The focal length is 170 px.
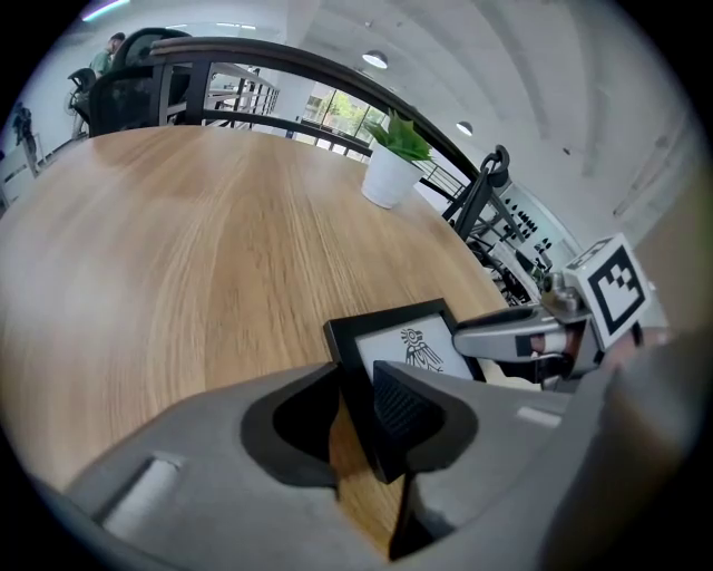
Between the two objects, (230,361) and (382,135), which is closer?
(230,361)

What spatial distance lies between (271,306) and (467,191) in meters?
1.161

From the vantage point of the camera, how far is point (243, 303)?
10.5 cm

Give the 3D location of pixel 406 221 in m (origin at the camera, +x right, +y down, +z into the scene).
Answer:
(0.105, -0.126, 0.332)

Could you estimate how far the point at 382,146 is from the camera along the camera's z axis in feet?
0.765

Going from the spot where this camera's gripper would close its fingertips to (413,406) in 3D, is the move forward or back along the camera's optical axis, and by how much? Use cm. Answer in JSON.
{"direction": "back", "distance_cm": 4.7}

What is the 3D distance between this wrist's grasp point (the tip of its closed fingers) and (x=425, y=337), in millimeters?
63

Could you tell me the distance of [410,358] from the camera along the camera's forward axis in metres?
0.127

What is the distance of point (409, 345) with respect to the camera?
0.433ft

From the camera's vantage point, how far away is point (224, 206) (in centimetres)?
14.5

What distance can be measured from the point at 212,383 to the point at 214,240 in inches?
4.49

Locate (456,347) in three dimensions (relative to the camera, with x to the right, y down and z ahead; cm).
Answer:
(10.3, 6.8, 15.1)

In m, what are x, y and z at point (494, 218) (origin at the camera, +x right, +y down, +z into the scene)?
(4.199, -1.933, 4.081)

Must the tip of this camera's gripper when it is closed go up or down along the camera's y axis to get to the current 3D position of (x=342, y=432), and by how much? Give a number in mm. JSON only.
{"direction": "down", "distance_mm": 51}

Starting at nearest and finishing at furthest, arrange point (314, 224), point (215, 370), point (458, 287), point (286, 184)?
point (215, 370)
point (314, 224)
point (286, 184)
point (458, 287)

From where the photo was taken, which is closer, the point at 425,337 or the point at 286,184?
the point at 425,337

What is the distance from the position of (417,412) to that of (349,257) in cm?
15.3

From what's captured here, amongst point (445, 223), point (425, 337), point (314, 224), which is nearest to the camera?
point (425, 337)

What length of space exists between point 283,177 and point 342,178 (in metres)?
0.138

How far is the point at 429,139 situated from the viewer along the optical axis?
566 millimetres

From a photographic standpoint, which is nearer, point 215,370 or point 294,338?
point 215,370

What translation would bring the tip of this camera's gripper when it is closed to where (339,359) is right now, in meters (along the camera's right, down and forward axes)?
(-0.019, 0.001, 0.001)

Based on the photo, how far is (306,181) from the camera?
0.827 ft

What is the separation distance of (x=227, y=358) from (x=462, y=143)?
6.787m

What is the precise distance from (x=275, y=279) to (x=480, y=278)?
440 millimetres

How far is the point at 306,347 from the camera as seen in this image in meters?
0.109

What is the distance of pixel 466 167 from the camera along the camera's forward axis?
72.2cm
